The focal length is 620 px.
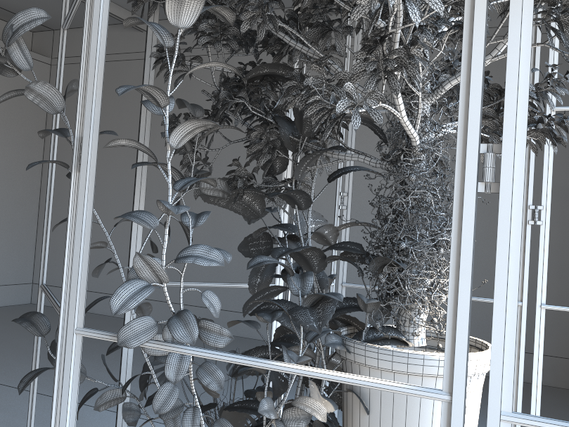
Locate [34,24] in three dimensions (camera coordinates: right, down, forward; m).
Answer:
(-0.78, -0.59, 1.91)

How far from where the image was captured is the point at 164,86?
29.0ft

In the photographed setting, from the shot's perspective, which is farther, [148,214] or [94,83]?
[94,83]

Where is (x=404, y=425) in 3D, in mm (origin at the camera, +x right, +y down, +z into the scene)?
(404, 719, 2142)

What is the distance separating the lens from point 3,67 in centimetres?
205

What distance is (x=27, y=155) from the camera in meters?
9.43

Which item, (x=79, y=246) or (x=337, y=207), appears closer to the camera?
(x=79, y=246)

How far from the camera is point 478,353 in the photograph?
2160mm

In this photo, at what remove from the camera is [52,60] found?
9732 millimetres

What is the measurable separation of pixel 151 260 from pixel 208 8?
2.18ft

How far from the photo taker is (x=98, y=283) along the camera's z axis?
9147 mm

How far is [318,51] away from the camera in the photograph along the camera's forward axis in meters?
2.42

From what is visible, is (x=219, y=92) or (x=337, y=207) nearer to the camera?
(x=219, y=92)

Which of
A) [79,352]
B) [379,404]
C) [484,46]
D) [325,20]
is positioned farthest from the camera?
[325,20]

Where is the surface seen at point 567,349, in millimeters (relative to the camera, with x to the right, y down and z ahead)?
(2940, 1411, 6602)

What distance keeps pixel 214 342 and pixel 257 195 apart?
1.05 meters

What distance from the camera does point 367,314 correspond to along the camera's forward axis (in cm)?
229

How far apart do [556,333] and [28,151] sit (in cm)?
765

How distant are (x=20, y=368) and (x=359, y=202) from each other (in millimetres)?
4133

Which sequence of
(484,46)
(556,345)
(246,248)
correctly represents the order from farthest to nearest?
(556,345) → (246,248) → (484,46)

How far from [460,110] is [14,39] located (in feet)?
4.51

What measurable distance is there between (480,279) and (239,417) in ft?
16.7

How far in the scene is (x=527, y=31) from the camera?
4.46 feet
